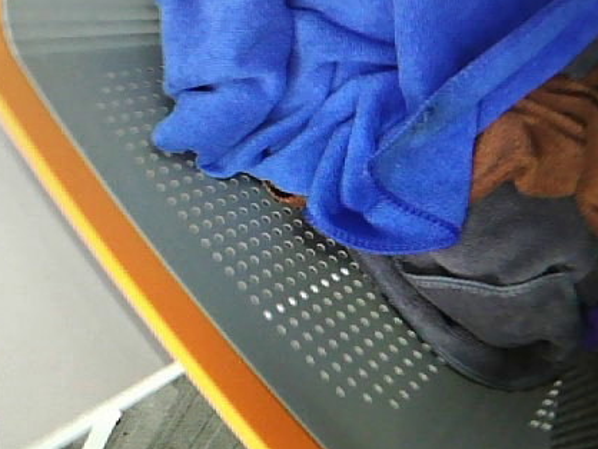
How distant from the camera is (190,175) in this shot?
1.309ft

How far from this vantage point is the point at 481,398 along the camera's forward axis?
0.371 m

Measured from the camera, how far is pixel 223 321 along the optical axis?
13.16 inches

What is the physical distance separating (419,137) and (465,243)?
72mm

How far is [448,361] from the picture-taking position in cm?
38.3

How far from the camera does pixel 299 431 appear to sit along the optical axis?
0.311m

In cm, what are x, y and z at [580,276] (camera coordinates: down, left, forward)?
(2.5, -13.6, 34.9)

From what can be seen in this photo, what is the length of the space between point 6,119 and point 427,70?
21.3 centimetres

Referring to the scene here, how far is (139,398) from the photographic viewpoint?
0.411m

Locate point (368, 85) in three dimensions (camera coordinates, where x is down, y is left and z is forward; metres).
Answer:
(-0.072, -0.036, 0.366)

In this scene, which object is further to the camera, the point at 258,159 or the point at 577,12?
the point at 258,159

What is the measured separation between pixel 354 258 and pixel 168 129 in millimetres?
130

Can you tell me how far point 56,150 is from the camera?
35.6 centimetres

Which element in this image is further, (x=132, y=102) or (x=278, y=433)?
(x=132, y=102)

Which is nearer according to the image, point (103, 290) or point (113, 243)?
point (113, 243)

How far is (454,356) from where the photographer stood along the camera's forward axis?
1.249ft

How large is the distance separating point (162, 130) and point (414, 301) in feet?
0.541

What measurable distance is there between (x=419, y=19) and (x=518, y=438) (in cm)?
19.6

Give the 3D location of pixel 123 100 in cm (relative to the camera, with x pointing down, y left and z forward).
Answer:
(-7.2, 10.2, 40.9)

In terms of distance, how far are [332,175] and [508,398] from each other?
14.8cm

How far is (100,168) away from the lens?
0.365 meters
